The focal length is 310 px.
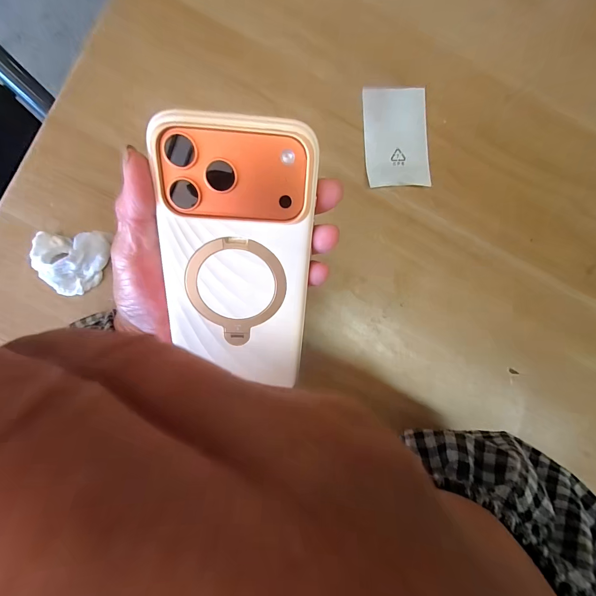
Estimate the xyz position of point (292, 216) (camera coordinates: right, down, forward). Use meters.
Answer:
(-0.003, -0.041, 0.154)

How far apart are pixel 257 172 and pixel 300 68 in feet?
0.584

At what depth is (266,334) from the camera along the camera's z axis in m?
0.185

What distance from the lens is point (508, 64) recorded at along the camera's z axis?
0.271 m

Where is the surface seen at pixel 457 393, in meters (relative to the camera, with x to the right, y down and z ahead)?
(0.141, 0.084, 0.269)

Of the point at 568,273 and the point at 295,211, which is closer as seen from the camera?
the point at 295,211

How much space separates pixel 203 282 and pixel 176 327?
0.035 meters

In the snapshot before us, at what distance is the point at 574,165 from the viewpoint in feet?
0.916

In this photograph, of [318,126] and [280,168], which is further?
[318,126]

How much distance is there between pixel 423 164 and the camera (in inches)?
10.45

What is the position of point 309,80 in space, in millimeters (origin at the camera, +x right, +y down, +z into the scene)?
(10, -187, 262)

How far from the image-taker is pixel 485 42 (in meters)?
0.269

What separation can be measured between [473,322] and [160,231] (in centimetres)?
26.2

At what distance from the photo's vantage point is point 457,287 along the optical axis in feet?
0.885

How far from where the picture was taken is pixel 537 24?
27.3cm

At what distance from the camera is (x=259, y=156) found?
0.143 metres

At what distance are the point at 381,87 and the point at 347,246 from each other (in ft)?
0.463

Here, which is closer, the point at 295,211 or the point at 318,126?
the point at 295,211

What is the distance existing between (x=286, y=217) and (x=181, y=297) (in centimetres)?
7.3

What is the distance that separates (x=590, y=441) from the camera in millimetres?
272

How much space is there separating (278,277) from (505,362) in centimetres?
23.5
